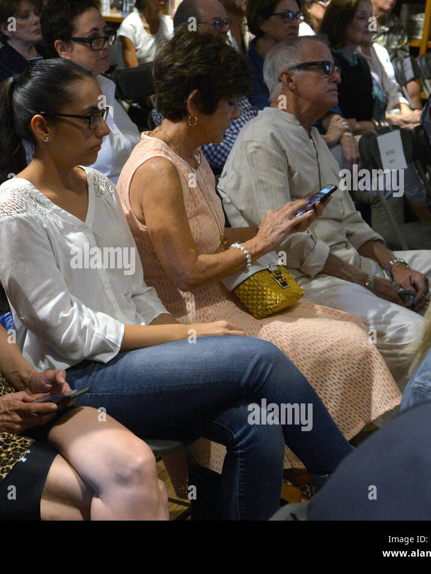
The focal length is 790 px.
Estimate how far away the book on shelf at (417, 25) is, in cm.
619.1
